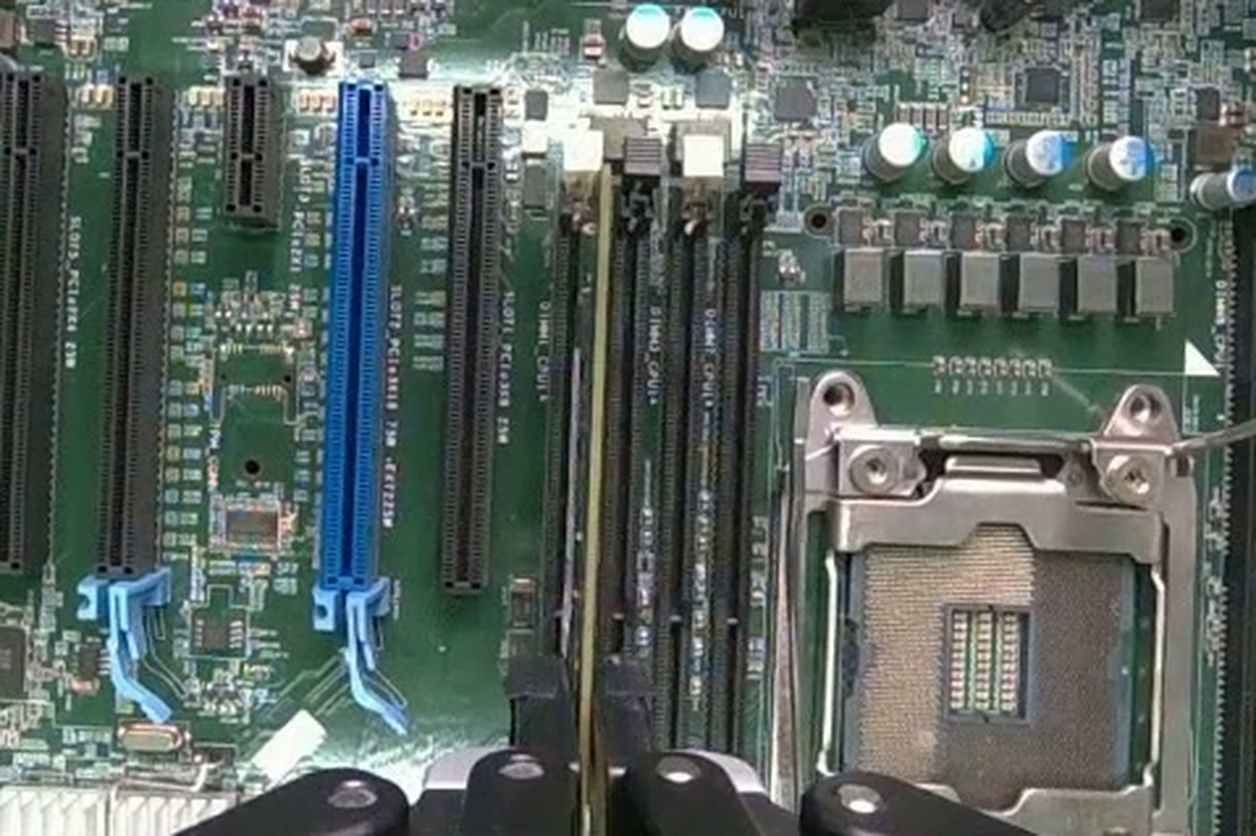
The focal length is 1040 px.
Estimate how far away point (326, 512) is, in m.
0.18
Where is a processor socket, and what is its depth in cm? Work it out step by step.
Location: (984, 643)
Edges: (777, 619), (1196, 637)
Span in pixels = √((1196 − 777)² + (637 − 619)²) = 419 px
Actual span ≈ 7.7 cm
Distance = focal length × actual span ÷ span in pixels = 1040 × 7.7 ÷ 419 = 19.1 cm
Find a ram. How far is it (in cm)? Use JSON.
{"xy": [591, 431], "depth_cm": 18.6}
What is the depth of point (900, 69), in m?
0.19
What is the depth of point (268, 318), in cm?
19.1
